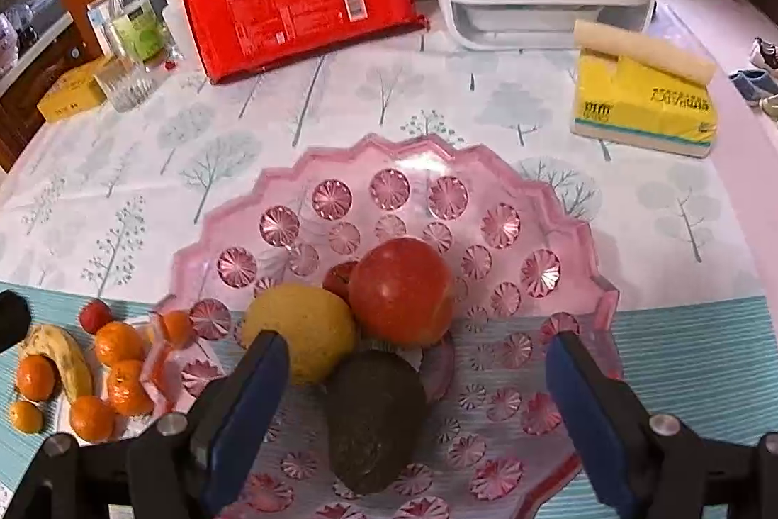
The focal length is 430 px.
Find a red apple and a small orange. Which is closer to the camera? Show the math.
Red apple: at (401, 284), depth ≈ 23.6 cm
Small orange: at (117, 342), depth ≈ 27.0 cm
Compare the depths: 23.6 < 27.0
Closer to the camera: red apple
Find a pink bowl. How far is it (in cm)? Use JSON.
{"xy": [495, 454], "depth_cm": 20.0}
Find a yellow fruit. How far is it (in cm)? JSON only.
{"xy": [314, 322], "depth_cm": 22.3}
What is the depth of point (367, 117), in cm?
43.2
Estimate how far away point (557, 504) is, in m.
0.204
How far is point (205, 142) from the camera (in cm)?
45.0
